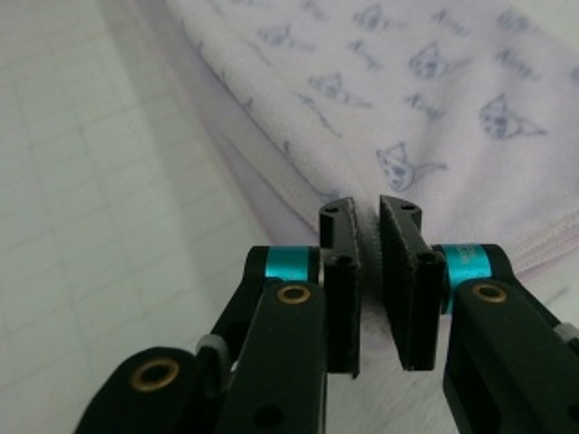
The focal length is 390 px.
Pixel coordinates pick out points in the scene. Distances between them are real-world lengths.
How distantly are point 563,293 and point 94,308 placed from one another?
0.595 feet

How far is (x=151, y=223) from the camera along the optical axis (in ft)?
0.581

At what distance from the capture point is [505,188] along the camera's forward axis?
6.42 inches

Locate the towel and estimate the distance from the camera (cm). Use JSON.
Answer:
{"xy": [447, 100], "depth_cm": 19.5}

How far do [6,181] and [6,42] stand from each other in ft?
0.404

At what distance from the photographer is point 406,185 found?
0.168 metres

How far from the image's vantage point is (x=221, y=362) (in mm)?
67

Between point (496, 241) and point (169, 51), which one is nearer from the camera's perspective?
point (496, 241)

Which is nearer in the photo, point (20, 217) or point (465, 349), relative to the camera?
point (465, 349)

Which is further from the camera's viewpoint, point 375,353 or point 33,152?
point 33,152

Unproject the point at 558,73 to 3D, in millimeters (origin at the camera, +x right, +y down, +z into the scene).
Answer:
(146, -78, 199)

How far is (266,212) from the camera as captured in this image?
17.2cm

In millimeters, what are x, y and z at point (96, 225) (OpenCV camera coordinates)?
(-84, 4, 179)

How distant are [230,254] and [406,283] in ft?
0.315

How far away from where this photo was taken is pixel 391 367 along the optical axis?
0.134 meters

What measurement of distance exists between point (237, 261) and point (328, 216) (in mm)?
73

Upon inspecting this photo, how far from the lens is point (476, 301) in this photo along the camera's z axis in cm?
6.6

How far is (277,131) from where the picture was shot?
0.173 metres
